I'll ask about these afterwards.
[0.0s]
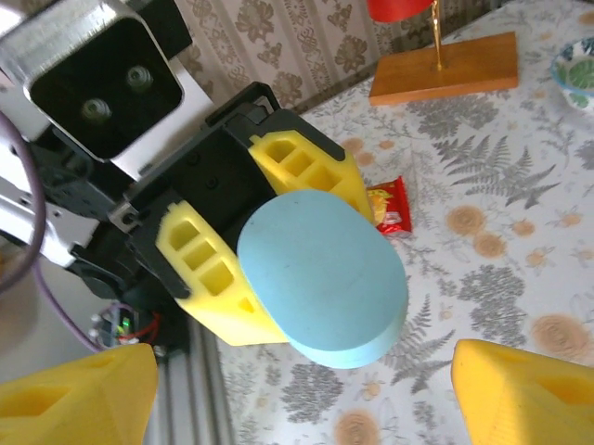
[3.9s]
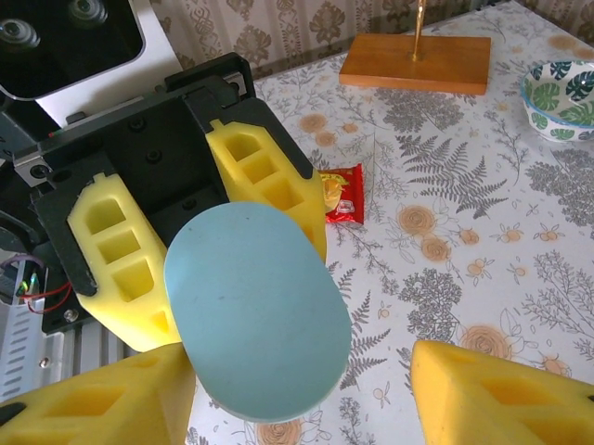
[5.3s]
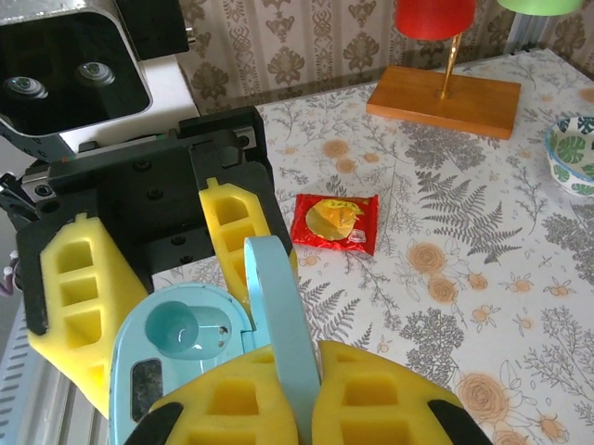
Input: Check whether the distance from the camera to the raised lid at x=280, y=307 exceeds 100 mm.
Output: no
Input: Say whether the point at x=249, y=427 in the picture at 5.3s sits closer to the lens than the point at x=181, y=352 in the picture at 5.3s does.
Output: yes
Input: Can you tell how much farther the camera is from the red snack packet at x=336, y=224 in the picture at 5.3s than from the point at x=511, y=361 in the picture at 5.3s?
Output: roughly 101 mm
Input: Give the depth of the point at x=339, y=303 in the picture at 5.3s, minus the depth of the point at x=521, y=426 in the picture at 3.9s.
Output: 329 mm
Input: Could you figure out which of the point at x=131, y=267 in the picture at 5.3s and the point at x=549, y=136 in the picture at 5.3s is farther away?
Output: the point at x=549, y=136 in the picture at 5.3s
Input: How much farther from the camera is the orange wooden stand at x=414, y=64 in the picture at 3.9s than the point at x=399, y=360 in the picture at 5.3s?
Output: 201 mm
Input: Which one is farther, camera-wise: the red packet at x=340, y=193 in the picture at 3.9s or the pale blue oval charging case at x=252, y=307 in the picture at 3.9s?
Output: the red packet
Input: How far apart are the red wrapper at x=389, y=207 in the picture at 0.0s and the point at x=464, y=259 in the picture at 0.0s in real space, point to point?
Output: roughly 103 mm
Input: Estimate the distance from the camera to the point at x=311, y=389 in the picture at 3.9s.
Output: roughly 79 mm
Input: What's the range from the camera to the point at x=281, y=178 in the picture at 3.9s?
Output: roughly 116 mm
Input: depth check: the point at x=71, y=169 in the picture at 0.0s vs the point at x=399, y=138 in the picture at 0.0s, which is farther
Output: the point at x=399, y=138 in the picture at 0.0s
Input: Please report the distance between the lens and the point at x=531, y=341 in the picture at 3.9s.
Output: roughly 318 mm
